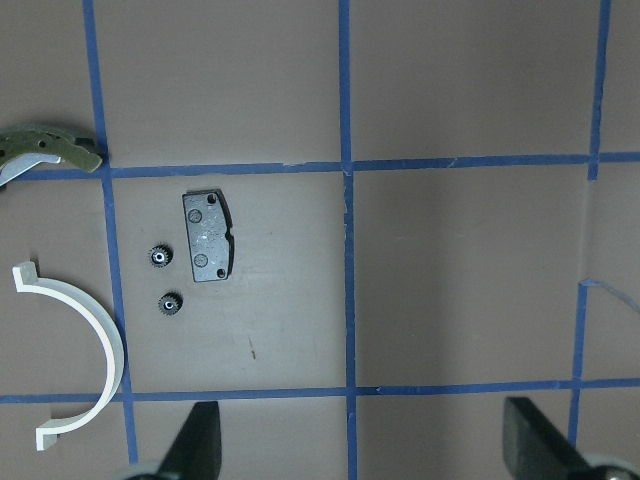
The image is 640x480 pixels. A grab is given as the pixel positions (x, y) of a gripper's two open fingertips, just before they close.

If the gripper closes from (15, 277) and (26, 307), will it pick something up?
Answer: No

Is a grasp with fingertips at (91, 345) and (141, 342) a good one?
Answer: Yes

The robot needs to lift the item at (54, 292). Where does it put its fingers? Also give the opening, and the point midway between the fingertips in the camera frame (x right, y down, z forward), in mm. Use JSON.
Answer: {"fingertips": [[104, 353], [132, 352]], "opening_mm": 30, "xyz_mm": [-213, 116, 485]}

